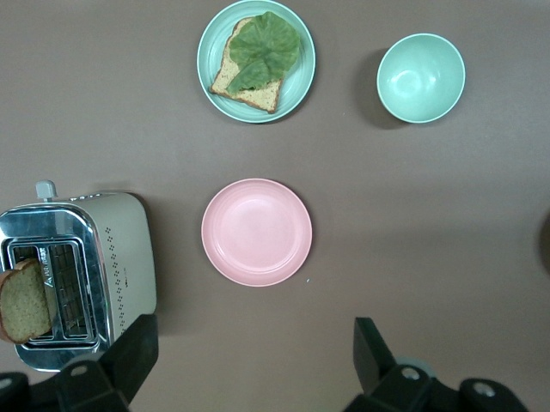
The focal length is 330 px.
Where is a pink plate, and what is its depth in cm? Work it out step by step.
Pixel: (255, 232)
Edges: (201, 233), (312, 233)
Size in pixels = 312 - 201 = 111 px
True size: about 20.2 cm
Depth = focal length * true size / size in pixels = 330 * 20.2 / 111 = 60.1 cm
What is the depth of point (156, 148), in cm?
60.7
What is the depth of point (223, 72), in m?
0.562
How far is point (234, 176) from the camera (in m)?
0.608
